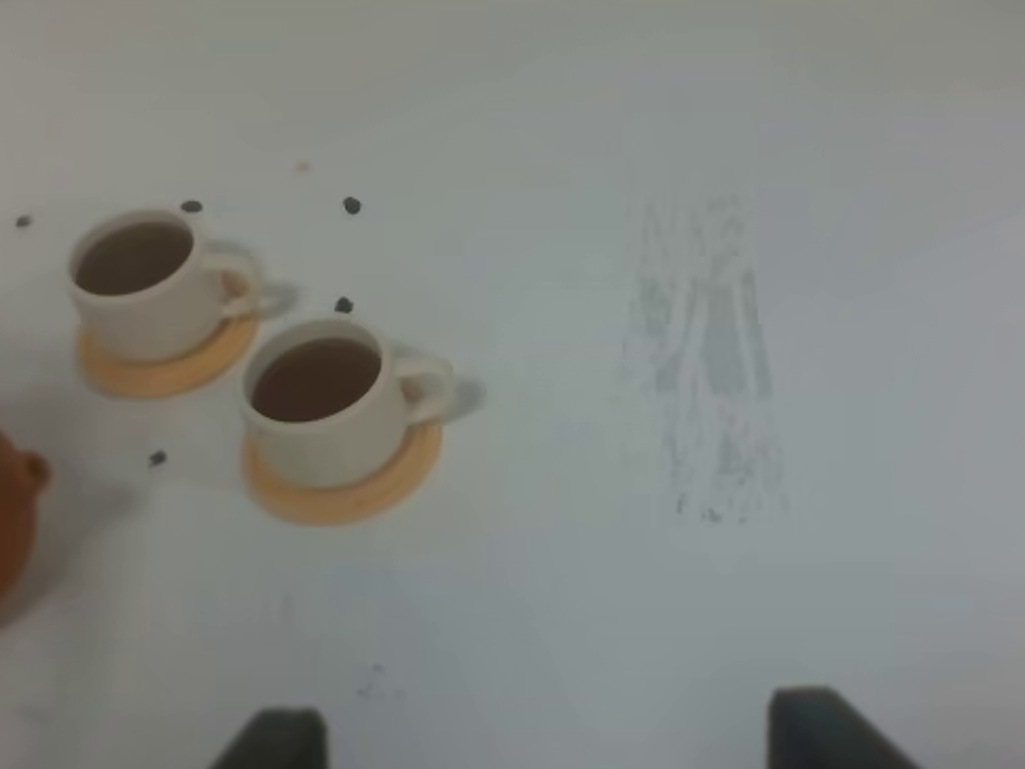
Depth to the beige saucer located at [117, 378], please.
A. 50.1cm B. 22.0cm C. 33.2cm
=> A
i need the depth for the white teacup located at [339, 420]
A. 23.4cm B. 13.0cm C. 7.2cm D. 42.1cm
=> D
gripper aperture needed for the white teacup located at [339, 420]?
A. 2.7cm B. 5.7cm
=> B
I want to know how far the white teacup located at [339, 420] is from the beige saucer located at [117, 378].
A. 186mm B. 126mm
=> B
